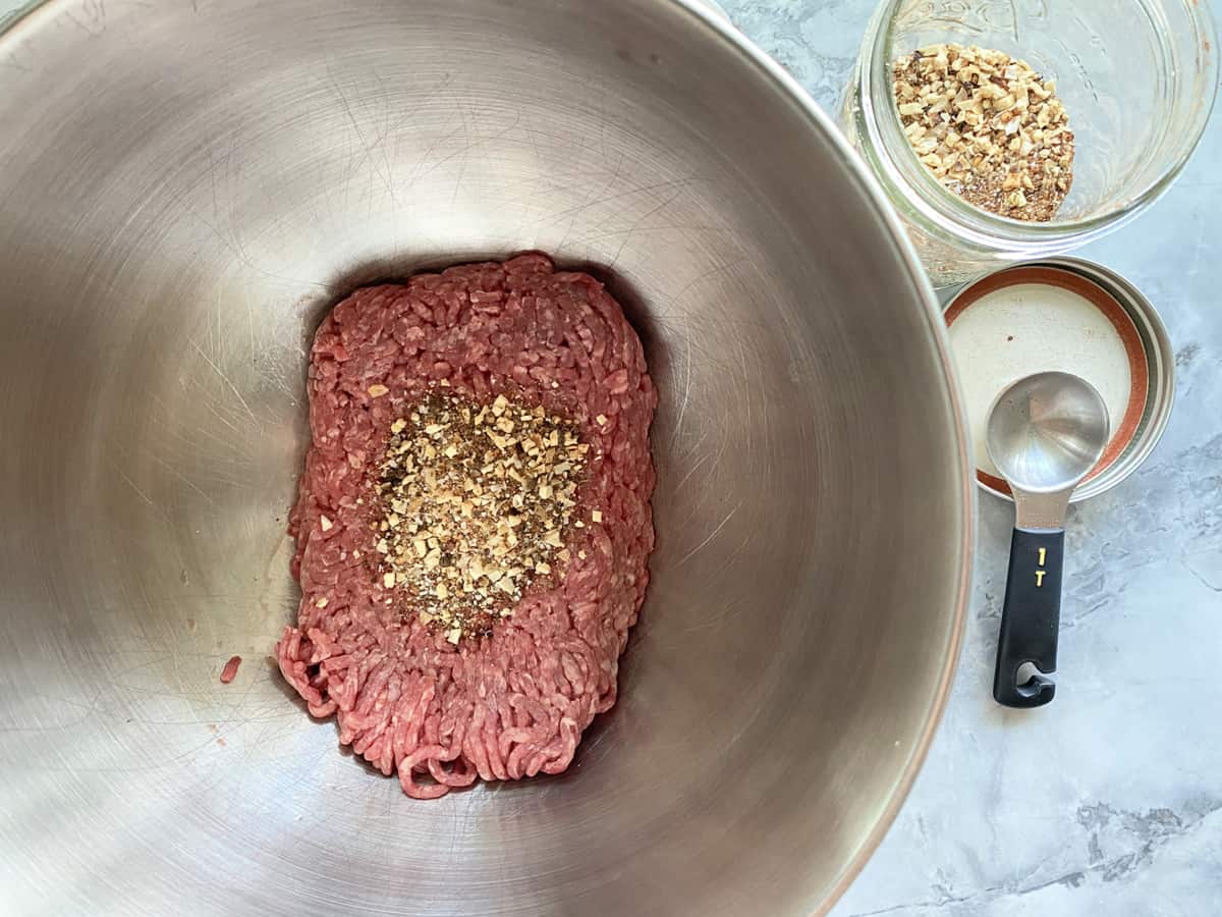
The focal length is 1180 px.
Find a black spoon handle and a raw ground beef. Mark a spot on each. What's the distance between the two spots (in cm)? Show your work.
Black spoon handle: at (1031, 617), depth ≈ 41.7 cm
Raw ground beef: at (555, 622), depth ≈ 40.3 cm
Difference across the image ≈ 16.7 cm
Depth difference = 41.7 - 40.3 = 1.4 cm
Distance = √(difference across the image² + depth difference²) = √(16.7² + 1.4²) = 16.8 cm
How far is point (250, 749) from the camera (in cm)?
40.0
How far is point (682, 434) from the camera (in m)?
0.411
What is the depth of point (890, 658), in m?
0.353
